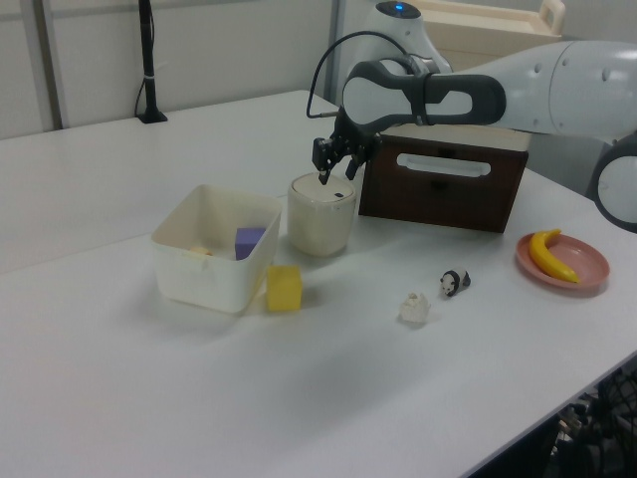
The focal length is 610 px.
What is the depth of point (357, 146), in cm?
109.0
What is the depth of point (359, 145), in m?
1.09
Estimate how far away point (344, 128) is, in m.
1.04
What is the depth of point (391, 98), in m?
0.82
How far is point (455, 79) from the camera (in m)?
0.75
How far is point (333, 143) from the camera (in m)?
1.07
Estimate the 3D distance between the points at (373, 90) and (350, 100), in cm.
4.2
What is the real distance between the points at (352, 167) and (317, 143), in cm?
11.7
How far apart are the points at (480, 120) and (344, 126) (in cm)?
33.1
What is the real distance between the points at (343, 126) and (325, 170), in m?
0.11
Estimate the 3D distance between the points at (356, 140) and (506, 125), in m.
0.34
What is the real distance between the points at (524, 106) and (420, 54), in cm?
22.2
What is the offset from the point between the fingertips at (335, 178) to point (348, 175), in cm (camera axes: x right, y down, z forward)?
2.5, -0.7, 1.0
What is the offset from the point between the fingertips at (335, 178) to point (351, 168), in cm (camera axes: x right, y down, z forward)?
3.0, -1.9, -0.4
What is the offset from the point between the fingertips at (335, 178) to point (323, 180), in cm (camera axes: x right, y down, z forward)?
-2.3, 0.6, -2.7
